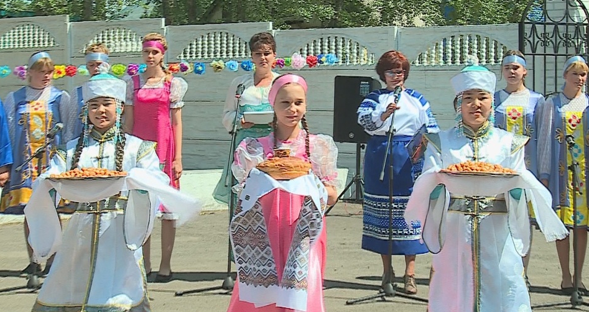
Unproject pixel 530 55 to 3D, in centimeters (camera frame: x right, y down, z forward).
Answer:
(341, -145, 1184)

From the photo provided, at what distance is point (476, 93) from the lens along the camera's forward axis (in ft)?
14.8

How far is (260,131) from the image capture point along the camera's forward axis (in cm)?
635

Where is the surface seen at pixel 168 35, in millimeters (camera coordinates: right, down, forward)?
(-2169, -2078, 14154)

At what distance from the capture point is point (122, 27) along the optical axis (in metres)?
14.5

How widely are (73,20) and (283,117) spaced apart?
60.1 feet

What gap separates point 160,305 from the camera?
6084 mm

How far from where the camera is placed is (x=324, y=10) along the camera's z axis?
19.1 m

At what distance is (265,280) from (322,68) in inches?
377

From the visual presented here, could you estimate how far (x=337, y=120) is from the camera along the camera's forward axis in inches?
475

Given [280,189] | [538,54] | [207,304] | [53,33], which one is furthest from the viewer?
[53,33]

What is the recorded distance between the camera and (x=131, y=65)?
9.85 metres

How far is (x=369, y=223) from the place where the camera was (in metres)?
6.47

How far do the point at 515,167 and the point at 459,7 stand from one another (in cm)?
1534

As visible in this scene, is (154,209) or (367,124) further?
(367,124)

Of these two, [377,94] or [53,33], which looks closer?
[377,94]

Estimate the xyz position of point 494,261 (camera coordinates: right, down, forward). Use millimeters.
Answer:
(1063, 560, 4353)

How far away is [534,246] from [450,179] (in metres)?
5.24

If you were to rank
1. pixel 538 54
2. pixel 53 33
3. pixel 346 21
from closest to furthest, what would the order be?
pixel 538 54, pixel 53 33, pixel 346 21

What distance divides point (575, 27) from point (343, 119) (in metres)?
3.50

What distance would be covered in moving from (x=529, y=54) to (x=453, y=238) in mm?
7460

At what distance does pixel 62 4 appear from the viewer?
22.1 metres

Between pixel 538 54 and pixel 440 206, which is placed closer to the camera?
pixel 440 206
